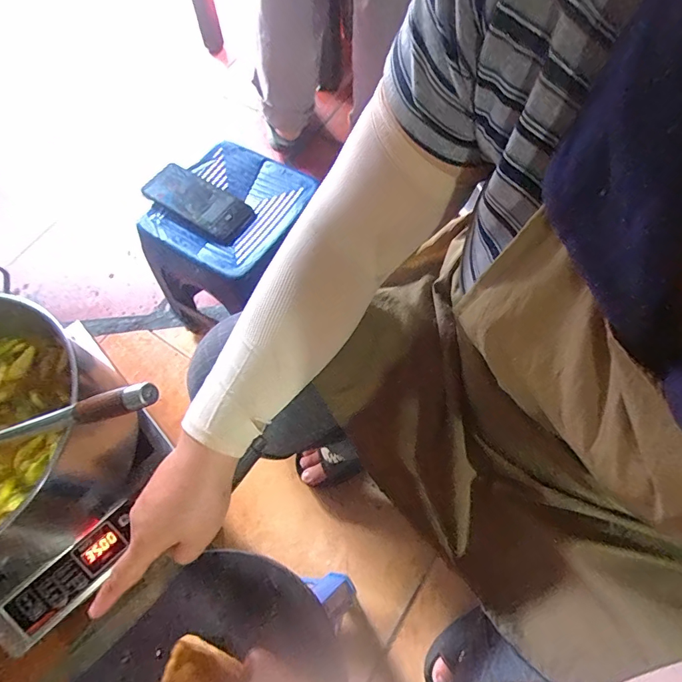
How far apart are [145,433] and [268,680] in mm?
453

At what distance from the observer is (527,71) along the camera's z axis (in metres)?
0.194

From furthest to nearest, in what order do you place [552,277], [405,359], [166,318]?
[166,318]
[405,359]
[552,277]

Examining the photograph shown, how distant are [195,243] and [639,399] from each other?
23.40 inches

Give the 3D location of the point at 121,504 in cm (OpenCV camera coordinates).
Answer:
(-35.4, 26.3, 69.4)

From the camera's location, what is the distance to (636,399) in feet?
0.639

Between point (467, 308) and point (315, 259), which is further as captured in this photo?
point (315, 259)

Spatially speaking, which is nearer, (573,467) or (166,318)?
(573,467)

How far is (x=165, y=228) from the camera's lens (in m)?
0.655

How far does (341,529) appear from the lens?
29.56 inches

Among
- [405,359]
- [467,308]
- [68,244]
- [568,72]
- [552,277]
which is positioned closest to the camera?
[568,72]

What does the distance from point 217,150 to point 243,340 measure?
0.495 m

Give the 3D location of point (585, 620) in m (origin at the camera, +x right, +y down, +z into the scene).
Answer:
(0.183, 0.209, 0.323)

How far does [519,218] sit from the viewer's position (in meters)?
0.229

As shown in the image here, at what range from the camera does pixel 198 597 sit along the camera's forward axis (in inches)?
18.27

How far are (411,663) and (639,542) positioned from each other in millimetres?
465

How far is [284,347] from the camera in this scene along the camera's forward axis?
35.3cm

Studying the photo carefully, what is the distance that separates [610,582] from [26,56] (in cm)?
89.0

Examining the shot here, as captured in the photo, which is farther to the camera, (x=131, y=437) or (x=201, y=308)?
(x=201, y=308)

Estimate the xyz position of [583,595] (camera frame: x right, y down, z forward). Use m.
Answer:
(0.187, 0.197, 0.333)

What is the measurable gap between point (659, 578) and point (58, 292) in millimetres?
1189

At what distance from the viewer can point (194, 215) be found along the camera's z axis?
65.3 cm

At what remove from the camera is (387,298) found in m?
0.440
